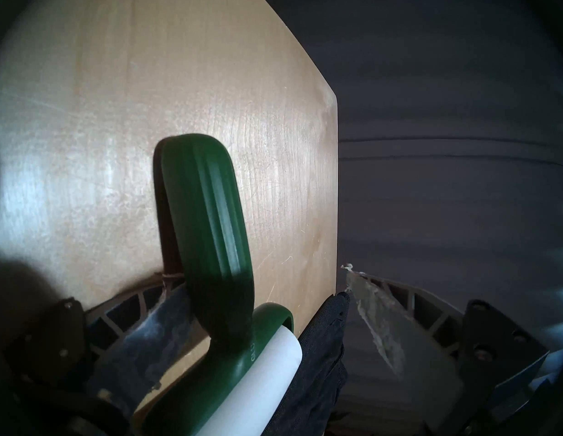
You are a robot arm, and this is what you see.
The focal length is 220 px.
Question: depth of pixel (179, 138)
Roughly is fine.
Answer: 9 centimetres

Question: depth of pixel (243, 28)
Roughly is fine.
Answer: 14 centimetres

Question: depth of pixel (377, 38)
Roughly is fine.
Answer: 86 centimetres

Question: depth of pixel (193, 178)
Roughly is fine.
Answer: 8 centimetres

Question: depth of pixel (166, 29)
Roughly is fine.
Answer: 8 centimetres

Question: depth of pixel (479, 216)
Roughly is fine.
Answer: 87 centimetres

